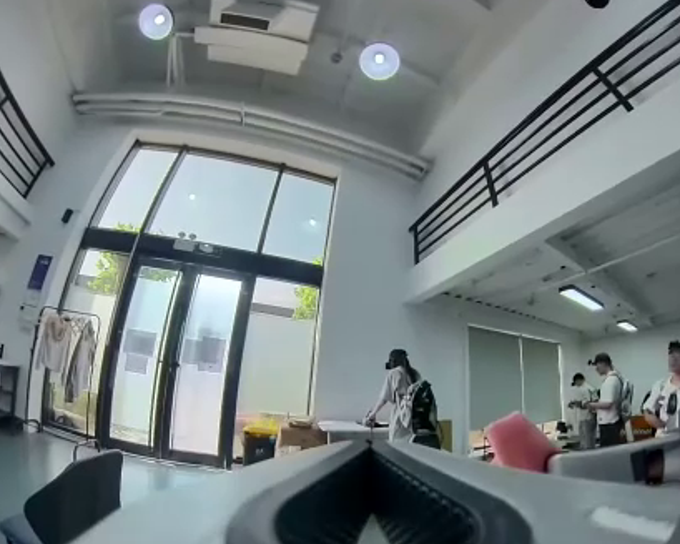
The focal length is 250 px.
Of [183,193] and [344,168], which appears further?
[344,168]

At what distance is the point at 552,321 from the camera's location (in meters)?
4.10

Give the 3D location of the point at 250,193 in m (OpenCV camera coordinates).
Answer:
(-1.346, -1.195, 3.758)

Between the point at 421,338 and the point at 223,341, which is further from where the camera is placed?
the point at 421,338

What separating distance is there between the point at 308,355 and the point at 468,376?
236.9 cm

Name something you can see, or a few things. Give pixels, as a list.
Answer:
- cloth (517, 438)

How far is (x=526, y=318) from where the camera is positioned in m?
4.02

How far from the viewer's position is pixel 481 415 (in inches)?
120.62

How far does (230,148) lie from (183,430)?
13.128 ft

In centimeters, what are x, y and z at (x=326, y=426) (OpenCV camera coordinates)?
(-16.0, 152.7, 221.1)

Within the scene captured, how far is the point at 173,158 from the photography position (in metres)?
3.67

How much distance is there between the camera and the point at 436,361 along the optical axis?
3.18m

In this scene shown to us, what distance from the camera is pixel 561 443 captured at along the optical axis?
296.3 cm

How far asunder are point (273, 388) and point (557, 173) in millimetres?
3532

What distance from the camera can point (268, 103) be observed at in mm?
3911

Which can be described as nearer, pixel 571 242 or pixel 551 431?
pixel 571 242

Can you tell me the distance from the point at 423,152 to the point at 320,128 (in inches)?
65.62

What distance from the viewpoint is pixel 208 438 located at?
2323mm
